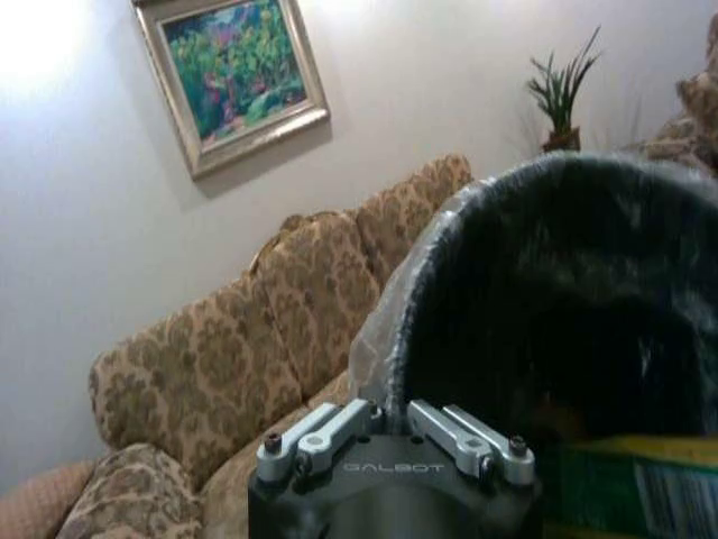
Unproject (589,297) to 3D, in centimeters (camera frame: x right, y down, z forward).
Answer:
(18.3, 1.4, 29.2)

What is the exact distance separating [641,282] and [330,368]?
1.503 m

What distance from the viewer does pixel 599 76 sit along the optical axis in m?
3.056

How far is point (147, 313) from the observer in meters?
1.731

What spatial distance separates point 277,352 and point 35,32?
1.479 meters

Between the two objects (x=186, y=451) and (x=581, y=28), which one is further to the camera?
(x=581, y=28)

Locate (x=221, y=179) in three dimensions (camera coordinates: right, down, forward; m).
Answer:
(-0.733, -0.367, 1.883)

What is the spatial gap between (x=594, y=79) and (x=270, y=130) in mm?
2731

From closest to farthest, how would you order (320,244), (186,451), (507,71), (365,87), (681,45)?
(186,451) → (320,244) → (365,87) → (507,71) → (681,45)

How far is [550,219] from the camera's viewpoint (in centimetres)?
28.1

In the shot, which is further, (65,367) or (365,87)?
(365,87)

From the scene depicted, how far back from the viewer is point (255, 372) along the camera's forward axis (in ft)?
5.242

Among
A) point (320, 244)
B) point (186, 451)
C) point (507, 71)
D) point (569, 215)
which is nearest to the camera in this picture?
point (569, 215)

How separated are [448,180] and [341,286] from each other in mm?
783

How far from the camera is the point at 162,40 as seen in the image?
5.749 feet

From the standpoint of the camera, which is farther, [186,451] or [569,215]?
[186,451]

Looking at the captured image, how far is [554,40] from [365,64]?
171.0 cm

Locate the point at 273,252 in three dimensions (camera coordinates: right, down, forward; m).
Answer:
(-0.436, -0.078, 1.767)

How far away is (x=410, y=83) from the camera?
234.2 centimetres

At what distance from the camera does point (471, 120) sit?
253.6 centimetres

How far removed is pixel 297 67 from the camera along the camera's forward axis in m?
2.048

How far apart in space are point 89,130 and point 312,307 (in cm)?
118.1

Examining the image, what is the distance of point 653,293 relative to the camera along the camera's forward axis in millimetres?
270
